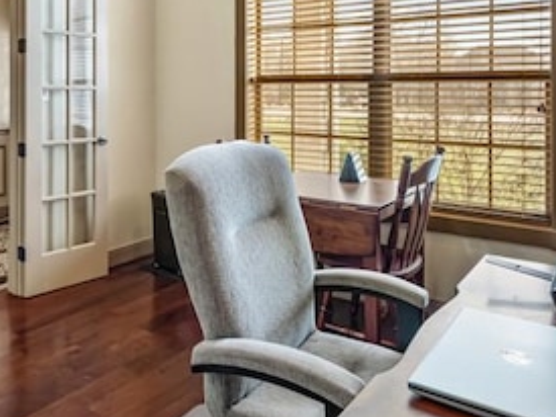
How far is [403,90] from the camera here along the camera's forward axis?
341 cm

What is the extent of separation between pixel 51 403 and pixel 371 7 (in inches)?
104

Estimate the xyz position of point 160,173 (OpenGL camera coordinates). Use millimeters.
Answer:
(-896, 272, -4356)

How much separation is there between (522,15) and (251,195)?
2.10 meters

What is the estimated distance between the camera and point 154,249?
4.08 meters

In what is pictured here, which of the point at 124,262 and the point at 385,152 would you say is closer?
the point at 385,152

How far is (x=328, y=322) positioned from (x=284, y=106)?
1.40m

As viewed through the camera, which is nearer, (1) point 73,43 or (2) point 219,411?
(2) point 219,411

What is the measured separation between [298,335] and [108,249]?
2437 mm

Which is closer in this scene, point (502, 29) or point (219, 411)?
point (219, 411)

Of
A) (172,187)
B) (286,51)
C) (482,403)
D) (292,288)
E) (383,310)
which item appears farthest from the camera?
(286,51)

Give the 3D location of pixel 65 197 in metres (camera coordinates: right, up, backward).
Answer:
(-1.34, 0.07, -3.57)

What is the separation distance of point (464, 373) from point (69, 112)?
3.06 m

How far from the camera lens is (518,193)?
3.24 m

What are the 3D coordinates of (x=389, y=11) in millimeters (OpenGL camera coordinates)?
(610, 1124, -3360)

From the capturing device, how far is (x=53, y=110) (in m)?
3.43

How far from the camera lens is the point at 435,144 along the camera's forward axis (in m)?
3.38

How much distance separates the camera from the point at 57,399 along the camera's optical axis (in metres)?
2.36

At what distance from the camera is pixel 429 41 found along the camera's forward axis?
3.28 meters

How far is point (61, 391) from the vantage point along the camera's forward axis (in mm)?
2423

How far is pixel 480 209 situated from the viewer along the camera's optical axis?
10.9 feet

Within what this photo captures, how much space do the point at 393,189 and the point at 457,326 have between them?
1804 mm

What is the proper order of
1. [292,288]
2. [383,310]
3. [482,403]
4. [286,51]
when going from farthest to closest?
[286,51]
[383,310]
[292,288]
[482,403]
